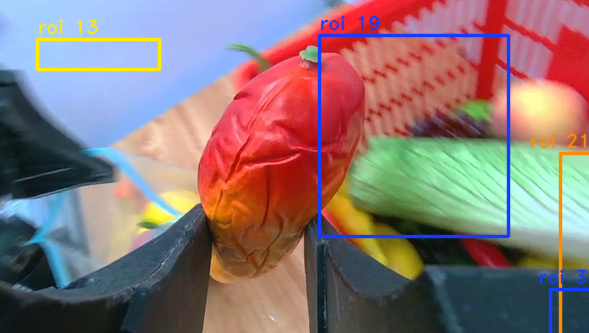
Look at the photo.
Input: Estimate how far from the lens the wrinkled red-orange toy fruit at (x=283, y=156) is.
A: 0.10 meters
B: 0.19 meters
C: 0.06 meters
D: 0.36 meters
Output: A
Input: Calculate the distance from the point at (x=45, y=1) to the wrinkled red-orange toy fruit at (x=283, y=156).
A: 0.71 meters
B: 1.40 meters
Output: A
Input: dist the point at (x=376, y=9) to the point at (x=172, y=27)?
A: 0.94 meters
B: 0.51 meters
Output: B
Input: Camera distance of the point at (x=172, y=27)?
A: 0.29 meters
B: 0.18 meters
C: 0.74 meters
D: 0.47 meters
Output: C
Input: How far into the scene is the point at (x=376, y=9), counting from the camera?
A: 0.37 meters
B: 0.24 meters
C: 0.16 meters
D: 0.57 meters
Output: A
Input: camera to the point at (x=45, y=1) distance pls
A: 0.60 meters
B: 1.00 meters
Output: A
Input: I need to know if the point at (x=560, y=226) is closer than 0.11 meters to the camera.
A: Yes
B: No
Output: B
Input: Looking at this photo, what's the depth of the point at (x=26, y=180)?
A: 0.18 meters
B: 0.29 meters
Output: B
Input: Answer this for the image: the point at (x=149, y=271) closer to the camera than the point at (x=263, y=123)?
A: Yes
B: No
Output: A
